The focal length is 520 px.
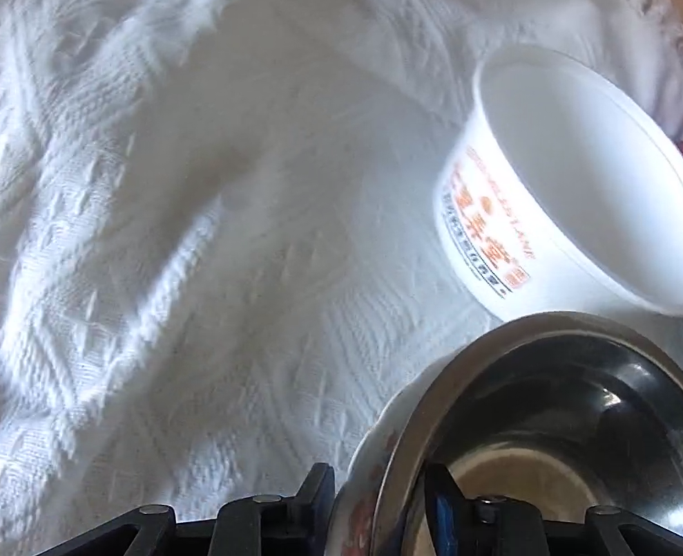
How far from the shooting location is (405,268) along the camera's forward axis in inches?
9.18

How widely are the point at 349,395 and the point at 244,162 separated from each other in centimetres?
10.3

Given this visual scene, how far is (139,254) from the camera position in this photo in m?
0.165

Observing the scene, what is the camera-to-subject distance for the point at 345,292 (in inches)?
8.43

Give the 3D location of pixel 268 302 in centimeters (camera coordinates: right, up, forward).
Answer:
(-2.8, -0.9, 19.6)

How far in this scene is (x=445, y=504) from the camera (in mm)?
103

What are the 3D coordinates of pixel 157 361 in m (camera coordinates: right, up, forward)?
(-0.058, -0.025, 0.154)

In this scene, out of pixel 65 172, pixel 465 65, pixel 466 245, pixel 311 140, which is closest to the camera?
pixel 65 172

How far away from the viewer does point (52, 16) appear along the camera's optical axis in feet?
0.583

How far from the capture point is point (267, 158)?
0.724 feet

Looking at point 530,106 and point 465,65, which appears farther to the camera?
point 465,65

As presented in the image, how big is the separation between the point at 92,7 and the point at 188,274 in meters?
0.135

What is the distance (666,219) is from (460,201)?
12.3 cm

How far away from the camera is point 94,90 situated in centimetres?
16.6

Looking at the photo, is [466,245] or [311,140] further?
[311,140]

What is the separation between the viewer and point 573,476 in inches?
7.03

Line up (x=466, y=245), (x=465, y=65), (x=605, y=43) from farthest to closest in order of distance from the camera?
(x=605, y=43) → (x=465, y=65) → (x=466, y=245)

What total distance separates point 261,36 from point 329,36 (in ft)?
0.144

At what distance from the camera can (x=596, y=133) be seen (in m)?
0.249

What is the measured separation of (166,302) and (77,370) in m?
0.037

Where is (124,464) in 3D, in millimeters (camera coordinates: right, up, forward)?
(-69, -56, 144)

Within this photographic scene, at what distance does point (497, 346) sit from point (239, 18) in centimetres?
17.4

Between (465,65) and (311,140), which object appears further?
(465,65)
